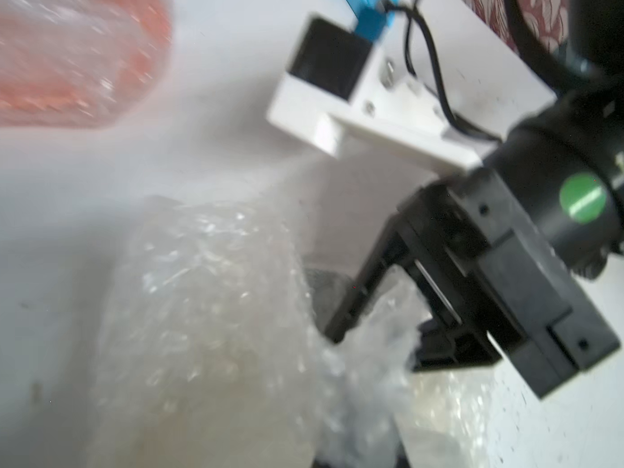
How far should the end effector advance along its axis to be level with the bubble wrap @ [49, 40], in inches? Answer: 3.2 in.
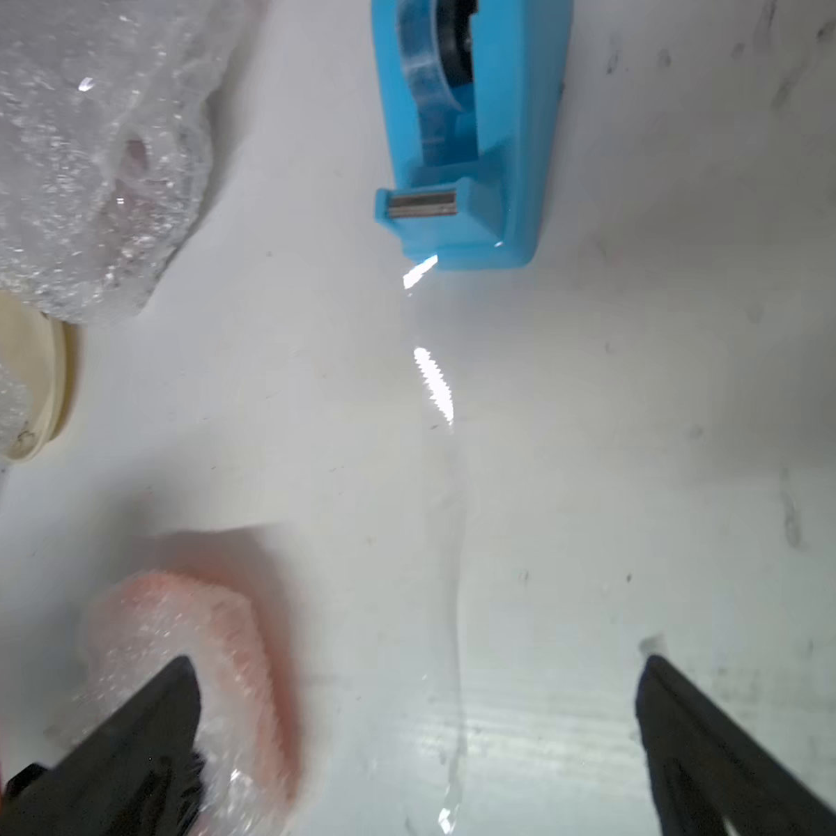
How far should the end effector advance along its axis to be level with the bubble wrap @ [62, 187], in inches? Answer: 7.9 in.
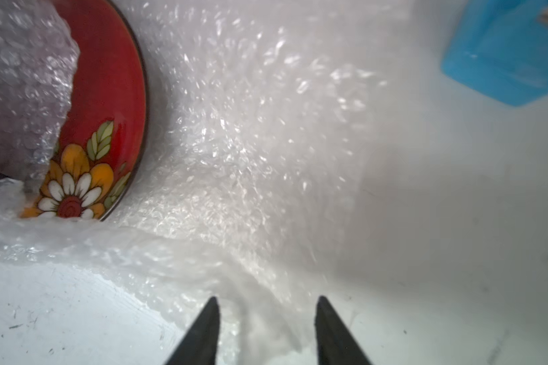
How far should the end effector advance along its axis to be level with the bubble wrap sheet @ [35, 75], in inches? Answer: 3.8 in.
